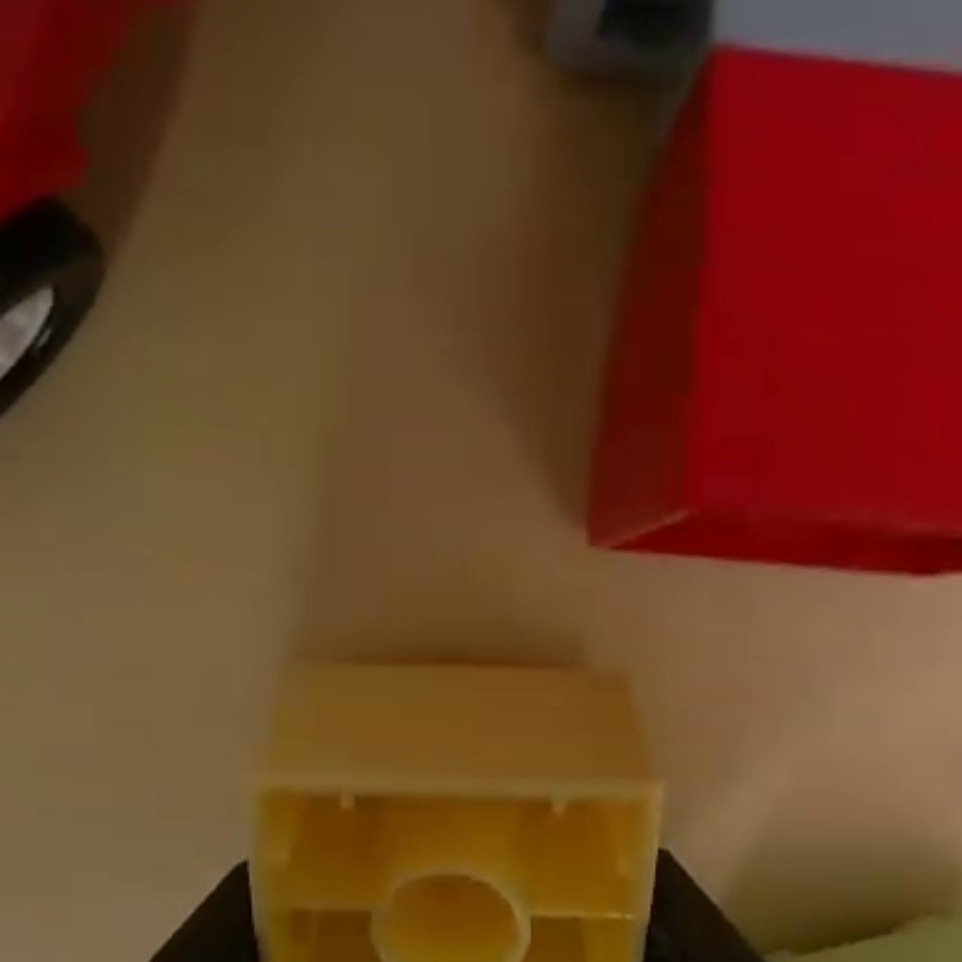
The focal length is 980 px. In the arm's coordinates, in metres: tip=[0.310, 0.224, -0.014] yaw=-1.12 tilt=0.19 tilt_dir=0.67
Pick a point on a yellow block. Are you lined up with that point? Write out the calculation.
Yellow block: at (457, 733)
Going straight down, the gripper lands at: (457, 908)
Gap right in the image: about 0.000 m
Gap up in the image: about 0.023 m
Image right, in the arm's axes = (cos(yaw), sin(yaw)) = (cos(-1.12), sin(-1.12)) = (0.436, -0.900)
Image up, in the arm's axes = (-sin(yaw), cos(yaw)) = (0.900, 0.436)
Move = gap right * image right + gap up * image up = 0.000 * (0.436, -0.900) + 0.023 * (0.900, 0.436) = (0.021, 0.010) m
New position = tip + move = (0.310, 0.224) + (0.021, 0.010) = (0.331, 0.234) m
Distance to move = sqrt(0.021^2 + 0.010^2) = 0.023 m
Lined up (within 0.02 m)? 0.023 >= 0.02, so no
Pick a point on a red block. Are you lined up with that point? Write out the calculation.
Red block: at (930, 310)
Going straight down, the gripper lands at: (457, 908)
Gap right in the image: about 0.030 m
Gap up in the image: about 0.058 m
Image right, in the arm's axes = (cos(yaw), sin(yaw)) = (cos(-1.12), sin(-1.12)) = (0.436, -0.900)
Image up, in the arm's axes = (-sin(yaw), cos(yaw)) = (0.900, 0.436)
Move = gap right * image right + gap up * image up = 0.030 * (0.436, -0.900) + 0.058 * (0.900, 0.436) = (0.065, -0.002) m
New position = tip + move = (0.310, 0.224) + (0.065, -0.002) = (0.375, 0.222) m
Distance to move = sqrt(0.065^2 + (-0.002)^2) = 0.065 m
Lined up (within 0.02 m)? 0.065 >= 0.02, so no
